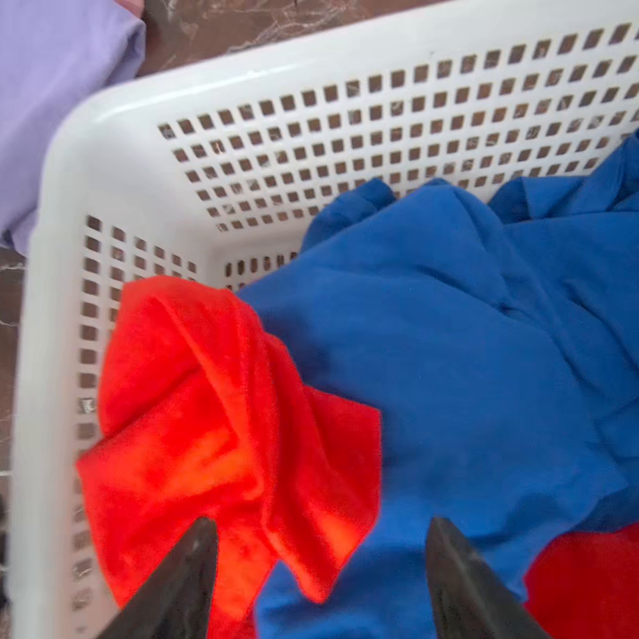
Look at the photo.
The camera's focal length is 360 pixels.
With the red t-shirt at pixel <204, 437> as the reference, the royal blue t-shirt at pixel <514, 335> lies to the right in the picture.
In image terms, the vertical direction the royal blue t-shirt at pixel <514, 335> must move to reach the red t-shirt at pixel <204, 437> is down.
